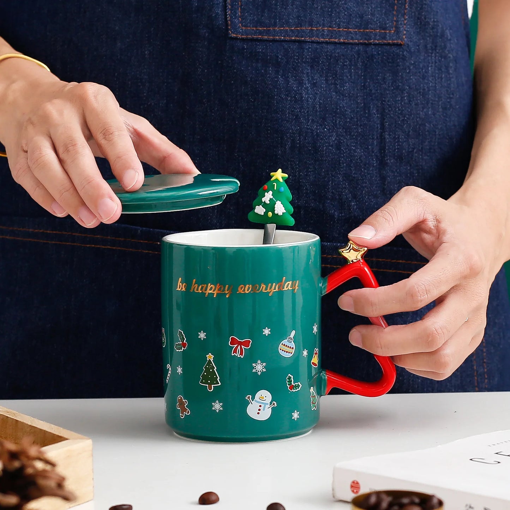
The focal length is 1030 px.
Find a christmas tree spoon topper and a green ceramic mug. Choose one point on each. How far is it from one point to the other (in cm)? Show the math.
Christmas tree spoon topper: at (273, 205), depth ~ 57.2 cm
Green ceramic mug: at (249, 335), depth ~ 54.9 cm
Difference across the image ~ 7.1 cm
Depth difference = 57.2 - 54.9 = 2.3 cm
Total distance = sqrt(difference across the image**2 + depth difference**2) = sqrt(7.1**2 + 2.3**2) = 7.5 cm
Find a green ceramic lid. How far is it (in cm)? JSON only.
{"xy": [175, 192], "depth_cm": 53.0}
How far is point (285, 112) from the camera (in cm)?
67.9
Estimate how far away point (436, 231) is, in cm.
61.2
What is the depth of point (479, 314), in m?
0.623
